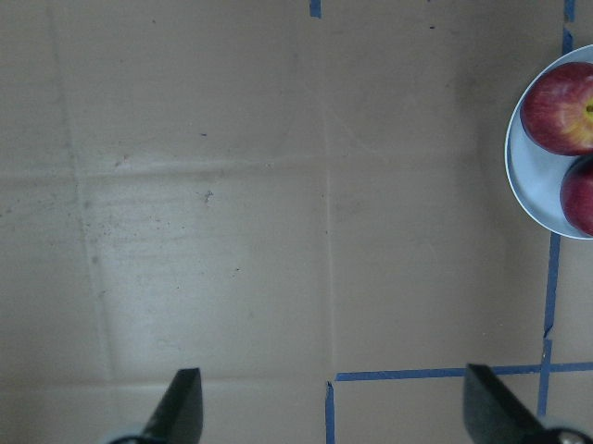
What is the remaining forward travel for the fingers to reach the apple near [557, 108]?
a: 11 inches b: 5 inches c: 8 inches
c: 8 inches
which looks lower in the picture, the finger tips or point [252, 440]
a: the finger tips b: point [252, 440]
b: point [252, 440]
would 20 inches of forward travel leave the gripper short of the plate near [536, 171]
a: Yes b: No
b: No
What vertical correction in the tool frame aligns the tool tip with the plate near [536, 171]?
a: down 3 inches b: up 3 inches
b: up 3 inches
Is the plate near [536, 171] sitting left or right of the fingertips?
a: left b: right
b: right
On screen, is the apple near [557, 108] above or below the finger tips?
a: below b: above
b: above
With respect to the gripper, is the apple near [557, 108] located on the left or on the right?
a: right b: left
a: right
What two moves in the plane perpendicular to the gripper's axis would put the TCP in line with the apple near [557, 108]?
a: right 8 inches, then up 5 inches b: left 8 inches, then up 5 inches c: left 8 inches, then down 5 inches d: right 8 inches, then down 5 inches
a: right 8 inches, then up 5 inches
